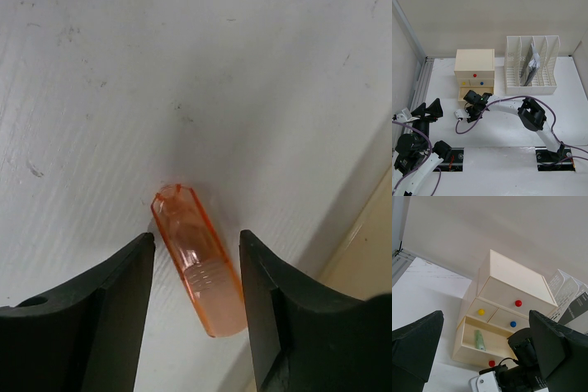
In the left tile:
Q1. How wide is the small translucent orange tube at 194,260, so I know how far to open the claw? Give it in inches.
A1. 0.9 inches or so.

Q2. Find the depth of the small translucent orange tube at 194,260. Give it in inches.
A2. 5.8 inches, roughly.

